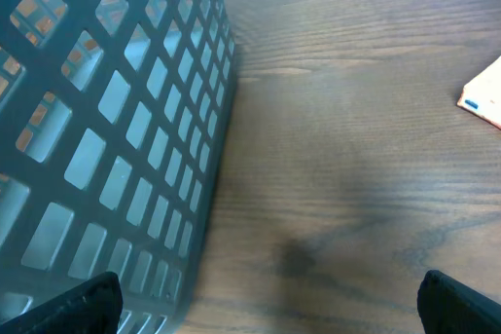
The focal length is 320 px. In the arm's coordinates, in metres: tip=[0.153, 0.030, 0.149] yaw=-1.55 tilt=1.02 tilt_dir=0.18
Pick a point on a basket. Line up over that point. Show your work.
Basket: at (95, 84)
Going straight down, the gripper lands at: (320, 332)
Offset right in the picture ~ -0.072 m
Offset up in the picture ~ 0.084 m
Picture right, in the arm's axes = (cos(yaw), sin(yaw)) = (cos(-1.55), sin(-1.55)) = (0.021, -1.000)
Picture up, in the arm's axes = (-sin(yaw), cos(yaw)) = (1.000, 0.021)
Move = offset right * picture right + offset up * picture up = -0.072 * (0.021, -1.000) + 0.084 * (1.000, 0.021) = (0.082, 0.074) m
Target = tip + move = (0.153, 0.030) + (0.082, 0.074) = (0.235, 0.104) m
Length of the move = sqrt(0.082**2 + 0.074**2) = 0.110 m
Already lined up (within 0.02 m)? 0.110 >= 0.02, so no
